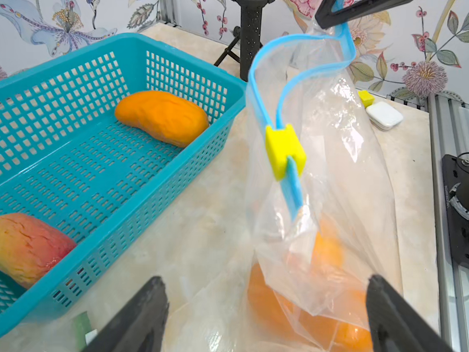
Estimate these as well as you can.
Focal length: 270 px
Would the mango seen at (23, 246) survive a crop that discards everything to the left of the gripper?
no
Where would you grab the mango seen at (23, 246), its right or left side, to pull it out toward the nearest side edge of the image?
left
